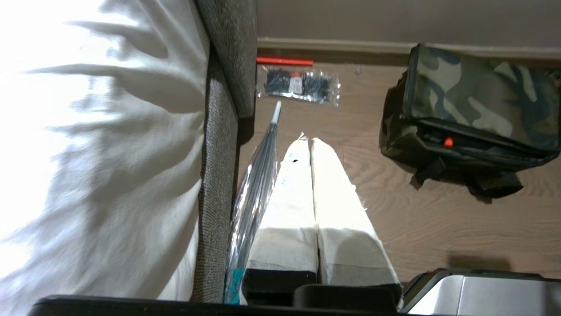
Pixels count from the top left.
What's the distance to the surface at (493, 108) from the camera position in meters?
Around 0.586 metres.

What's the distance to the surface at (526, 205) from the camera position in meters?
Around 0.698 metres.

What's the distance to the surface at (177, 106) from the camera position in meters?
Around 0.293 metres.

